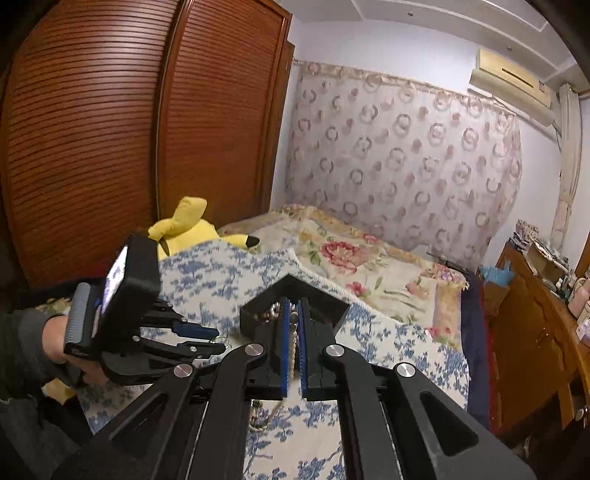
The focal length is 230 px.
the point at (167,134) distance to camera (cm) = 74.1
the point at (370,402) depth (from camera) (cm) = 5.3
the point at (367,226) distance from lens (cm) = 213.3
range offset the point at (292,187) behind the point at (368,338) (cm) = 202.8
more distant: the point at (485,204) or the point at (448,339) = point at (485,204)
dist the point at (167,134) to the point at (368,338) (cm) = 97.6
